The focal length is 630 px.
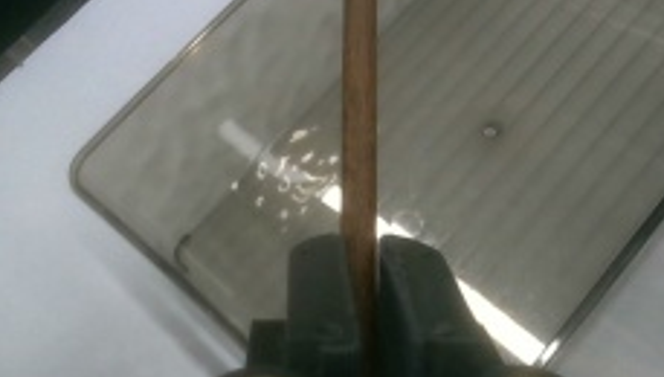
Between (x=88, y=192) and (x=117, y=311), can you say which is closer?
(x=88, y=192)

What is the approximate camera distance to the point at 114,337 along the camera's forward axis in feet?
0.845

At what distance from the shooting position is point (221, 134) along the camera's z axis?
0.850ft

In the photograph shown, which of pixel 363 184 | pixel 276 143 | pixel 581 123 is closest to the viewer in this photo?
pixel 363 184

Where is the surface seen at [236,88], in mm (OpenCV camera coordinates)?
(-38, -39, 251)

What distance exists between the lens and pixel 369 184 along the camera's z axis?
0.297 ft

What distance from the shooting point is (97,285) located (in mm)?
271

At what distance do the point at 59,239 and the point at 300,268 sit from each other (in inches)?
9.33

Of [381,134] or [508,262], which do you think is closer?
[508,262]

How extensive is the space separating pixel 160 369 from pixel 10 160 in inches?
5.74

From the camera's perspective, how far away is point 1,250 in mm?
291

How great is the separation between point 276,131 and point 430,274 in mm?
206

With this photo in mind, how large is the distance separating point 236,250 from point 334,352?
202mm

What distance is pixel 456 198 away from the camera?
0.834 ft

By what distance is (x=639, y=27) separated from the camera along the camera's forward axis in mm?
274

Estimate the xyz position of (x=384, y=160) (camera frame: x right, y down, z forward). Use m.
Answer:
(0.022, -0.011, 0.269)

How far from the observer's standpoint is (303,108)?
0.946 ft

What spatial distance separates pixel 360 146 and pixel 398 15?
0.226 m

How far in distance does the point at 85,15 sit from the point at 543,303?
28.4 centimetres

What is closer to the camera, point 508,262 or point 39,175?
point 508,262

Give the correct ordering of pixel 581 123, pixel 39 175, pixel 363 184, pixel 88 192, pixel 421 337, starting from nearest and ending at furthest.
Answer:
pixel 421 337 < pixel 363 184 < pixel 88 192 < pixel 581 123 < pixel 39 175

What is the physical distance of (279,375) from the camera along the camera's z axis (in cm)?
6.5

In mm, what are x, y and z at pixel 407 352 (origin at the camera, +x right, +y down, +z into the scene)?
(9, 19, 74)
